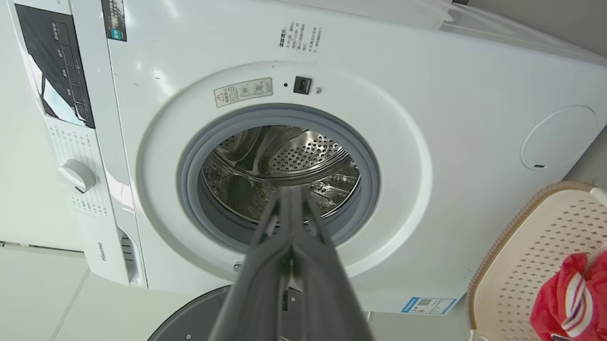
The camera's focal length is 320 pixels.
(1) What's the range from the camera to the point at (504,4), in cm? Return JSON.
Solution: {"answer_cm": 76.8}
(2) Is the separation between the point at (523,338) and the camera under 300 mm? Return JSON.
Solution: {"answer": false}
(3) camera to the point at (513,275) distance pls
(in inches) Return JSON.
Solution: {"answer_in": 20.7}
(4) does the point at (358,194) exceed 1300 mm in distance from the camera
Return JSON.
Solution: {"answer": false}
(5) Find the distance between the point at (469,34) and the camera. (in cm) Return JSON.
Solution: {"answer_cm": 40.3}
